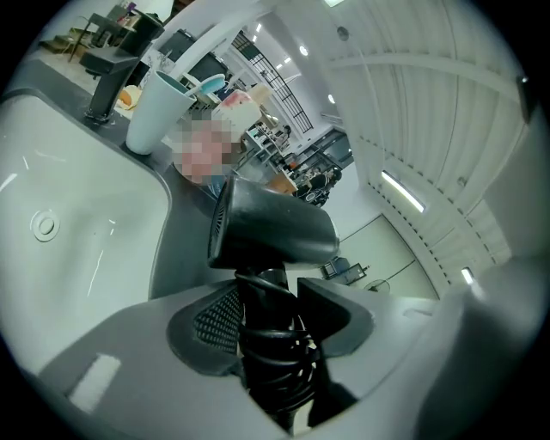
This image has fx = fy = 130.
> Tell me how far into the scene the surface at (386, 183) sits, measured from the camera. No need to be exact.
The surface at (386, 183) sits about 279 cm away.
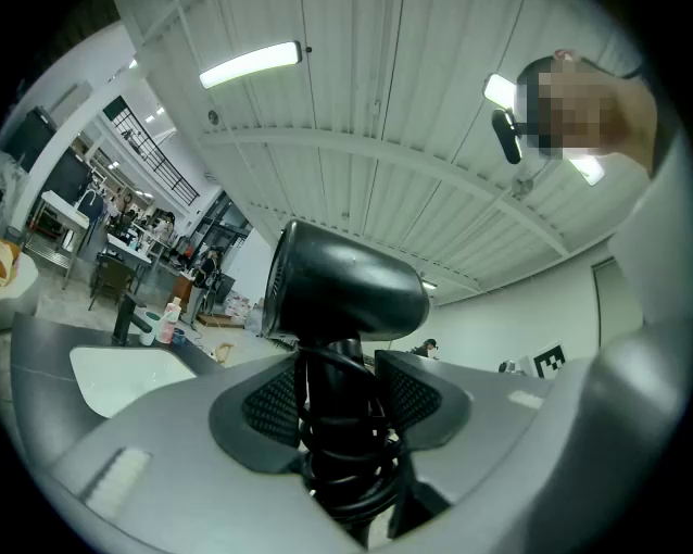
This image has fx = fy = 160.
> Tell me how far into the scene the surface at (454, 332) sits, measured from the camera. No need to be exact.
The surface at (454, 332) sits about 395 cm away.
